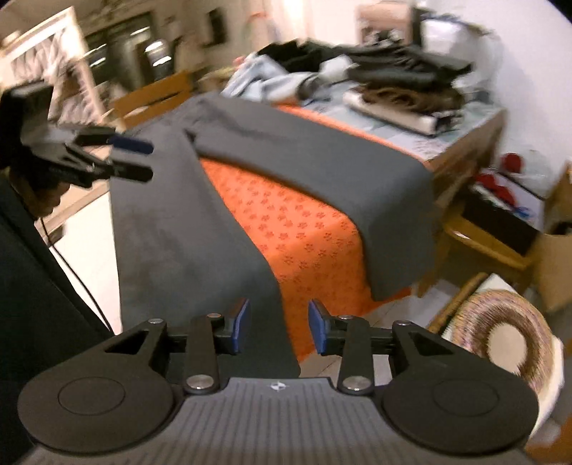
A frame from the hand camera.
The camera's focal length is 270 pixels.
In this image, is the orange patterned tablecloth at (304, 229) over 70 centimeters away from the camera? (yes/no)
no

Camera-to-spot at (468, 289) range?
59.9 centimeters

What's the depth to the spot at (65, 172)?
19.5 centimeters

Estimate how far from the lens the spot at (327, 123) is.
58.5 centimeters

